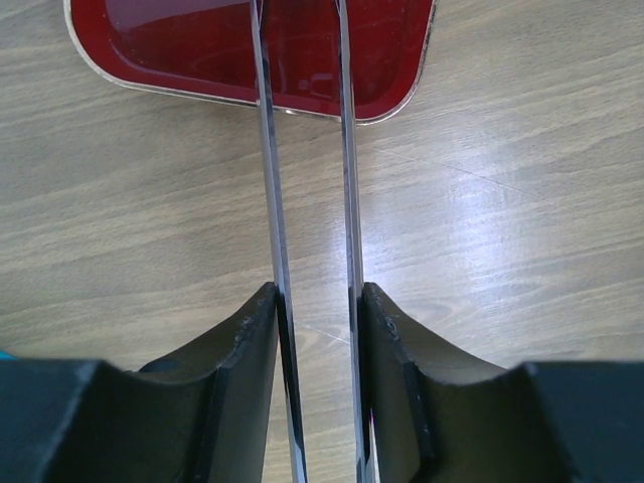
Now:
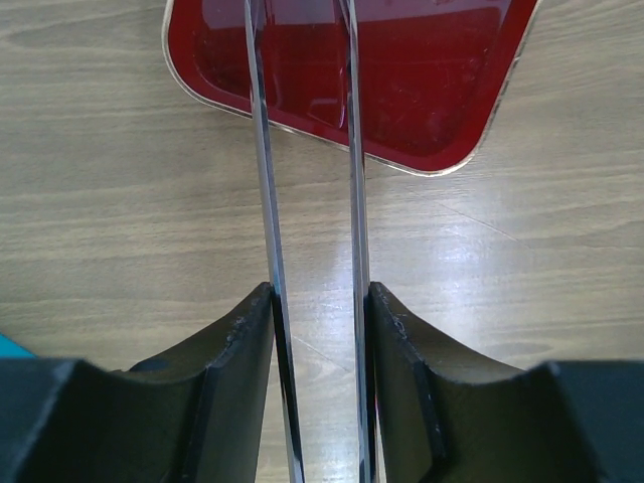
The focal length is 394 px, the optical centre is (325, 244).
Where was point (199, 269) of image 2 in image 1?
[164, 257]
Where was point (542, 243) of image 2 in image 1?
[511, 176]
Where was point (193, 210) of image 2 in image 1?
[146, 199]
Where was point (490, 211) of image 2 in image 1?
[449, 152]
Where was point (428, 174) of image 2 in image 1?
[368, 122]
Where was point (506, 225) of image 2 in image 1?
[469, 164]
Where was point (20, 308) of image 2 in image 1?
[5, 320]
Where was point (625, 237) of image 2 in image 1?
[601, 157]
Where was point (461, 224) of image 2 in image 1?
[420, 170]
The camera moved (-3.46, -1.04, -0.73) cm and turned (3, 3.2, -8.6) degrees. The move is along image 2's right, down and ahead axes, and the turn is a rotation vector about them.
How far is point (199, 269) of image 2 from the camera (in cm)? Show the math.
Same point in image 1: (164, 257)
Lens distortion: small
With the camera's turn undone = (164, 257) rotated by (-3, -3.2, 8.6) degrees = (136, 252)
Parallax in x = 136 − 199 = -63 px
Pixels from centre = 136 − 325 = -189 px
Depth = (focal length × move right − pixels from centre × move ahead) / parallax = (394 × (-3.46) − (-189) × (-0.73)) / (-63) = (-1363.24 − 137.97) / (-63) = -1501.21 / (-63) = 23.8 cm
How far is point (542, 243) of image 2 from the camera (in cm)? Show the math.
Same point in image 1: (511, 176)
Lens distortion: small
With the camera's turn undone = (511, 176) rotated by (-3, -3.2, 8.6) degrees = (490, 224)
Parallax in x = 490 − 542 = -52 px
Pixels from centre = 490 − 325 = 165 px
Depth = (focal length × move right − pixels from centre × move ahead) / parallax = (394 × (-3.46) − 165 × (-0.73)) / (-52) = (-1363.24 − (-120.45)) / (-52) = -1242.79 / (-52) = 23.9 cm
